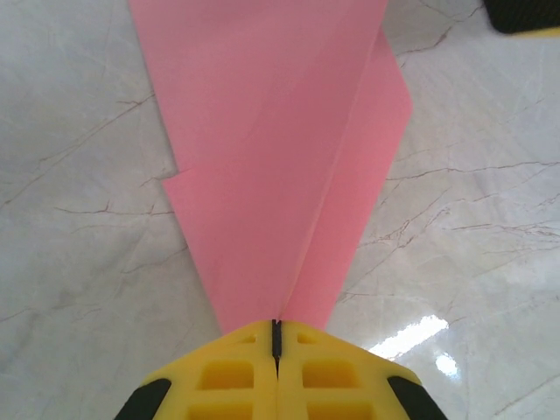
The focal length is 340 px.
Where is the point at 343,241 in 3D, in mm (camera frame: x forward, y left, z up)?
(128, -25, -11)

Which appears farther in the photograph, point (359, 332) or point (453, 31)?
point (453, 31)

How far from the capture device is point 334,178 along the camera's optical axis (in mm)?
130

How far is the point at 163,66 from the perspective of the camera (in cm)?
12.5

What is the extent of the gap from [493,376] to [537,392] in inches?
0.76

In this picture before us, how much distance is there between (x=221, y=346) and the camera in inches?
2.95

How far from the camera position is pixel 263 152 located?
126 millimetres

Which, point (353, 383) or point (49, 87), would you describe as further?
point (49, 87)

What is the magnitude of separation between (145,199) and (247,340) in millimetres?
65

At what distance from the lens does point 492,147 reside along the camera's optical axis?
0.14 metres

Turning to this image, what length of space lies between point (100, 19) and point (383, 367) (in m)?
0.14

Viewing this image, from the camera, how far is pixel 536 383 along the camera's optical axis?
0.13m

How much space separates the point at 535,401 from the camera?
0.13 metres

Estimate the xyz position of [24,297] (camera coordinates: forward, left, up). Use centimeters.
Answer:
(11.0, 8.1, -2.8)

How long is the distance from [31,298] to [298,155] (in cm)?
10.2

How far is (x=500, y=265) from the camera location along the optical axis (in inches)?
5.35

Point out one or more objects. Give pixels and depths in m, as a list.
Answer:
- paper plane [280, 175]: 0.126 m
- marble worktop [472, 219]: 0.136 m

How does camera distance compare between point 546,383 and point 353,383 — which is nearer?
point 353,383
